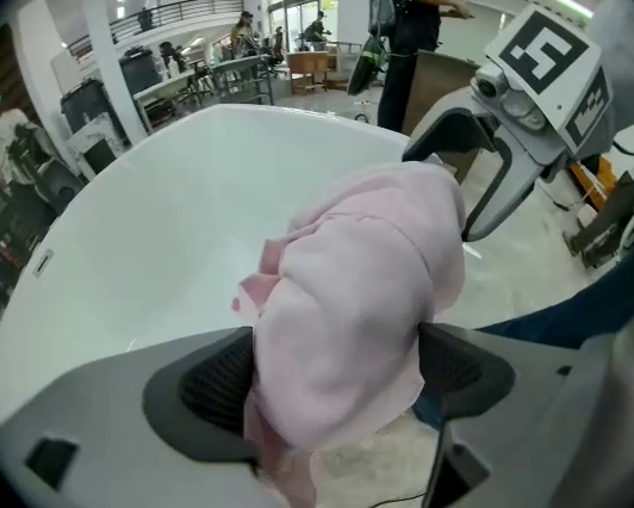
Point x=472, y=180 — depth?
1001 mm
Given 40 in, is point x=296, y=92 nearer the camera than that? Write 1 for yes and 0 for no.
0
